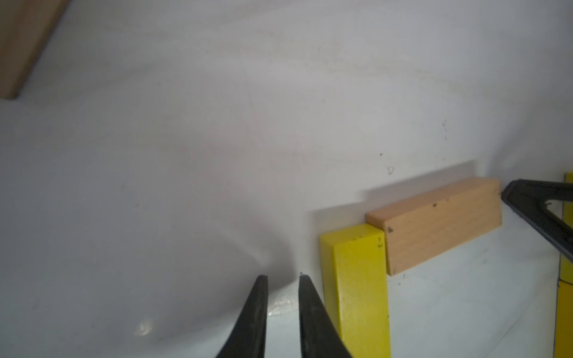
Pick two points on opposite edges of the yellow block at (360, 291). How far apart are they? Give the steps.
Real span: about 3.1 cm
Opposite edges: (324, 293), (387, 290)
Span in the image = sqrt((387 - 324)^2 + (293 - 290)^2) = 63 px
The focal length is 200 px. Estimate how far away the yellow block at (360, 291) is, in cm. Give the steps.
Depth = focal length * real span / span in the image = 200 * 3.1 / 63 = 9.8 cm
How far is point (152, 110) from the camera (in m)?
0.079
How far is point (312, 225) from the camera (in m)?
0.102
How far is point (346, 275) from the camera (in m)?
0.092
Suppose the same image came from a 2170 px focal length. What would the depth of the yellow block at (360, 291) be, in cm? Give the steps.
Depth = focal length * real span / span in the image = 2170 * 3.1 / 63 = 106.8 cm
